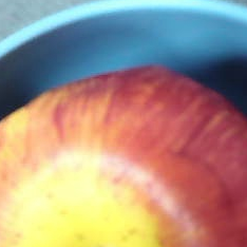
Let me know the depth of the blue bowl located at (52, 36). [centimetres] Leave out the unit.

11.2

From where this photo was taken, how far away is the surface at (11, 121), in centimetres? Leave out the unit.

8.6

From where this photo was taken, how far away is the surface at (179, 179), in centimetres? Leave out the unit.

7.6

what's the real distance the blue bowl located at (52, 36) to the surface at (131, 173)
[centimetres] Leave out the unit.

4.9

Estimate the camera's range to the surface at (92, 17). [centimetres] Leave out the unit.

10.5

Estimate the true distance between the surface at (92, 17) and the surface at (179, 179). [centimetres] Leave out the unit.

4.7

In three-dimensional space, how far apart are the surface at (41, 109) and the surface at (193, 206), in centimetres? Leave out the unit.

3.1

Work out how far the surface at (131, 173) is from the camera's viewpoint. [centimetres] Leave out the unit.

7.7

